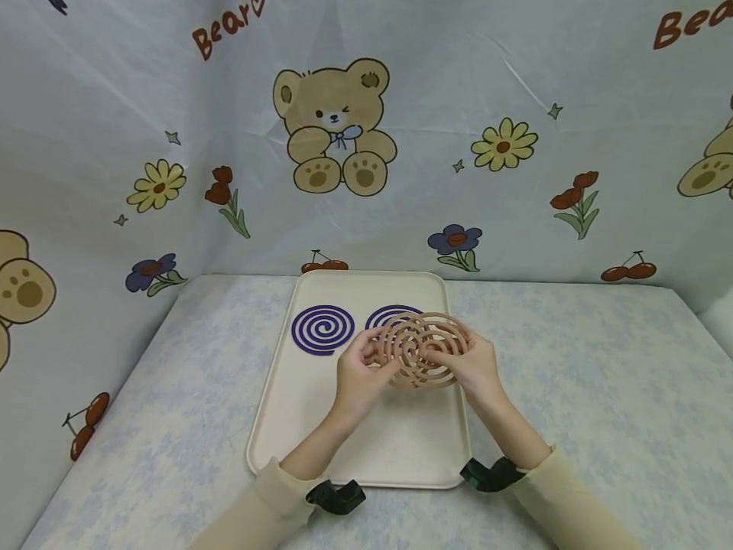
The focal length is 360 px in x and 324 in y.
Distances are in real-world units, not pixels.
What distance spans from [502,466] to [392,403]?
179 mm

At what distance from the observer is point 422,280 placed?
0.742 m

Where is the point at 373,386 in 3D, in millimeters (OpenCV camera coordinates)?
(9, 147, 426)

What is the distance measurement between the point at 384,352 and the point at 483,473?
188 millimetres

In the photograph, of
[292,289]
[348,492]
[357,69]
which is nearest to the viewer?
[348,492]

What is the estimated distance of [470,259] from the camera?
70.8 centimetres

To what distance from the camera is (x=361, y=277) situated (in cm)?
75.6

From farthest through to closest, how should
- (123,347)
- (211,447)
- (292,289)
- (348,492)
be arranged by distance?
(292,289) > (123,347) > (211,447) > (348,492)

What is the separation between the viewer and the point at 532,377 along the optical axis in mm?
575

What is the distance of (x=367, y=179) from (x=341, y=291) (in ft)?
0.844

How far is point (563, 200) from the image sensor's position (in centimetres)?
60.1

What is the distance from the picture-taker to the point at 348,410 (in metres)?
0.413

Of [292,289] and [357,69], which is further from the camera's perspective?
[292,289]

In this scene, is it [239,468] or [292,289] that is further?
[292,289]

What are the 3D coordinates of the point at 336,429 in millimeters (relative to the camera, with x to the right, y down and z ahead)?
(-34, 195, 409)

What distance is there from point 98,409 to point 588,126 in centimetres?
84.4

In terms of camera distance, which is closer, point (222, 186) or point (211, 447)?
point (211, 447)

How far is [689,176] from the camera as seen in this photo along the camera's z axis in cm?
55.6

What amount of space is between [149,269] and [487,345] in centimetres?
56.1

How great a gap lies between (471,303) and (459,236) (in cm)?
15.2

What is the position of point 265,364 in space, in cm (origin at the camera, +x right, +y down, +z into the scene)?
(-17.0, 16.6, 60.7)

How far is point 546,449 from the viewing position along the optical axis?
38.7 centimetres

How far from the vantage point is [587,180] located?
0.571 m
